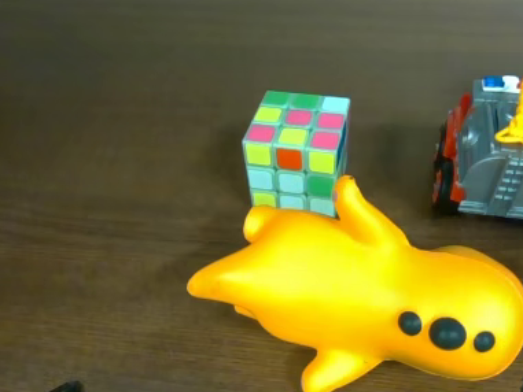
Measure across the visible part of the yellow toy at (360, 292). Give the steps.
True size ≈ 12.2 cm
Opposite edges: (261, 205), (458, 378)
Apparent size = √((458 − 261)² + (378 − 205)²) = 262 px
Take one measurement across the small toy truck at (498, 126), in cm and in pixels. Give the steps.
True size ≈ 8.4 cm
Opposite edges: (492, 214), (503, 76)
Apparent size = √((503 − 492)² + (214 − 76)²) = 138 px
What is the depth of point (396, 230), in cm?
19.5
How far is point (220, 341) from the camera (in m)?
0.235
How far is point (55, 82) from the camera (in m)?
0.409
